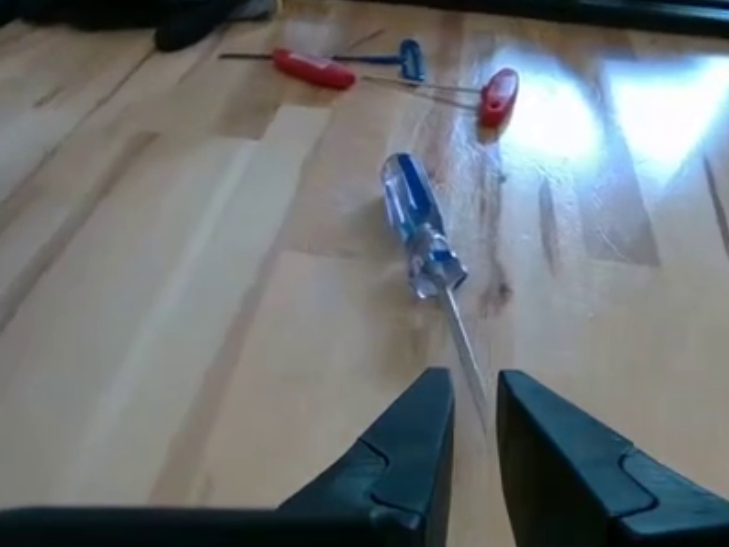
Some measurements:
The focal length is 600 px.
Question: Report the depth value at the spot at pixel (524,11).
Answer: around 23.8 inches

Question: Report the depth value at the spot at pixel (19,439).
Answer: around 10.2 inches

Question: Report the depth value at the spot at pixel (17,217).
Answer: around 14.4 inches

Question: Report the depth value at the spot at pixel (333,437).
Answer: around 10.2 inches

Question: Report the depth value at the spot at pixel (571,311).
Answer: around 12.3 inches

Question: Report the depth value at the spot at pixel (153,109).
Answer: around 18.1 inches

